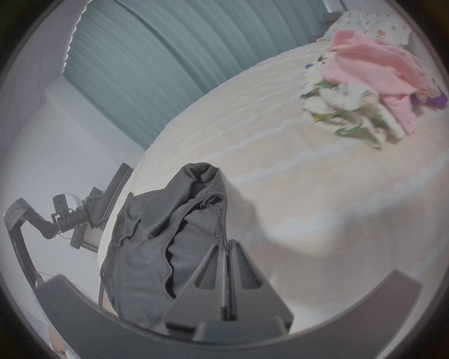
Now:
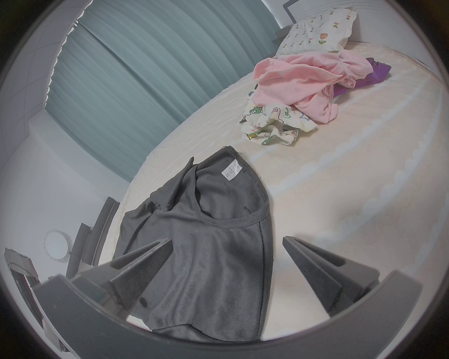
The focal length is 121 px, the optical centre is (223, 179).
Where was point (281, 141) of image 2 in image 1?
[366, 139]
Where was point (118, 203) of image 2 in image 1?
[131, 170]
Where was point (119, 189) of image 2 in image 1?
[134, 155]
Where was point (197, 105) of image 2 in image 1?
[227, 76]
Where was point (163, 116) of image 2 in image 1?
[187, 85]
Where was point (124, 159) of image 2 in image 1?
[143, 126]
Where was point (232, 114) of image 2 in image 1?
[279, 87]
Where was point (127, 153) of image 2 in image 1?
[146, 120]
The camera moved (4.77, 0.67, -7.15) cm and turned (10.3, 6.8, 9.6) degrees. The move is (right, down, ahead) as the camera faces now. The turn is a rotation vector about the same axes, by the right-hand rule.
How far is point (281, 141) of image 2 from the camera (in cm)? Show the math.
In image 1: (366, 139)
Lens distortion: too large to triangulate
Depth ≈ 17.9 cm
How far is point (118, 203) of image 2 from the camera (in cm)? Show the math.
In image 1: (131, 170)
Lens distortion: too large to triangulate
Depth ≈ 175.7 cm
